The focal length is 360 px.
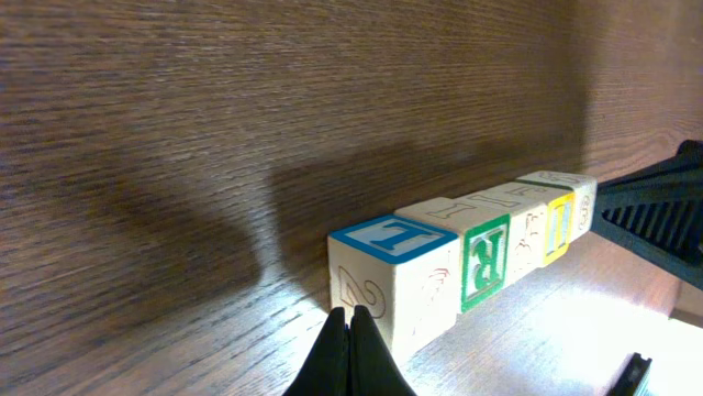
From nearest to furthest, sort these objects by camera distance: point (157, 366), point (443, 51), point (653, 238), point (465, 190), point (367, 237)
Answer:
point (157, 366) < point (367, 237) < point (443, 51) < point (465, 190) < point (653, 238)

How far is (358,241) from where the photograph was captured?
10.9cm

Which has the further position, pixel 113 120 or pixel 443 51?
pixel 443 51

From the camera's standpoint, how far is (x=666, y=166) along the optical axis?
0.620 ft

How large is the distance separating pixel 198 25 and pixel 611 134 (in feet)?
1.015

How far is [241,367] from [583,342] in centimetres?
35.1

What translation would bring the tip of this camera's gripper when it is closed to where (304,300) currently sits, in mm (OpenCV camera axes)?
(-14, -1, 19)

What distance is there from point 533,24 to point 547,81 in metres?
0.034

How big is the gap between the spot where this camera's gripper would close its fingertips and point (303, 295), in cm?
2.4

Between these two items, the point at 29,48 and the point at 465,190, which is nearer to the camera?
the point at 29,48

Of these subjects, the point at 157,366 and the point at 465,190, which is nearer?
the point at 157,366

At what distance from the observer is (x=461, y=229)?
11.3 centimetres

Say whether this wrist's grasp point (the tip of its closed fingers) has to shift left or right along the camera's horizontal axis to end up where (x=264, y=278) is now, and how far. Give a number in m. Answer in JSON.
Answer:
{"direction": "left", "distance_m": 0.025}

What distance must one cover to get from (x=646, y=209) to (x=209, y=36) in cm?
22.2

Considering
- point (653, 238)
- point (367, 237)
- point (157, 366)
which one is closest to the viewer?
point (157, 366)

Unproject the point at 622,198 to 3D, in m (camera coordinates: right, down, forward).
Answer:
(0.143, 0.000, 0.188)

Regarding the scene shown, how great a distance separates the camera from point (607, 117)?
26.5cm

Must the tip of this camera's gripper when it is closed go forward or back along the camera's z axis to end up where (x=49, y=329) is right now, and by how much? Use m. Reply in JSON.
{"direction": "back", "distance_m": 0.022}

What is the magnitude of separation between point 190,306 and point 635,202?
21.5cm

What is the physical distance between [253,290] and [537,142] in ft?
0.571

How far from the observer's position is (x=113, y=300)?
8.0cm

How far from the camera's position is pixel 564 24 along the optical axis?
0.194 metres

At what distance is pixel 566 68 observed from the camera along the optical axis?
0.206 metres

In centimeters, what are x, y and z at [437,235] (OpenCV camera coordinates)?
(2.7, 1.2, 11.2)

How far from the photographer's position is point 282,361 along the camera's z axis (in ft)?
0.372

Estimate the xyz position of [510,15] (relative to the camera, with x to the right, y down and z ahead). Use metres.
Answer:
(0.071, -0.083, 0.160)

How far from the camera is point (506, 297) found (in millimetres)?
209
